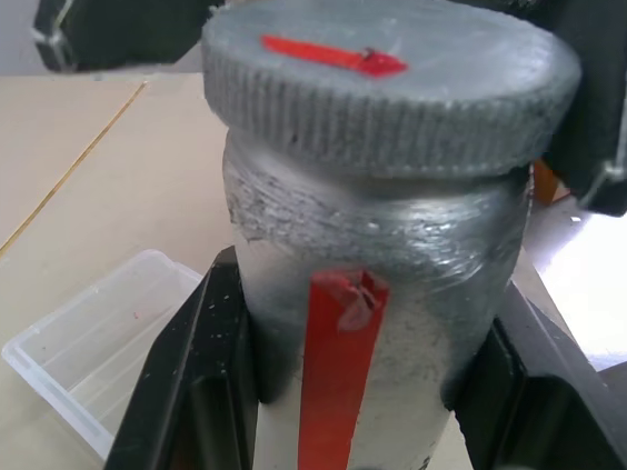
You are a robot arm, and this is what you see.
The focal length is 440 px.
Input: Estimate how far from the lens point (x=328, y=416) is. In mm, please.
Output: Roughly 69 mm.
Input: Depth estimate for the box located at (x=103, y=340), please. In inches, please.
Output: Depth: 10 in.
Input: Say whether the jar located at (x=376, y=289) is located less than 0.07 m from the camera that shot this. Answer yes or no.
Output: Yes.
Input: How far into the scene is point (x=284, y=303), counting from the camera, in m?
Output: The depth is 0.06 m.
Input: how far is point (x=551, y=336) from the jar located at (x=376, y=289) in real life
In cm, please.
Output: Close to 3 cm.
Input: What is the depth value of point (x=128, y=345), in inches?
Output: About 10 in from the camera.
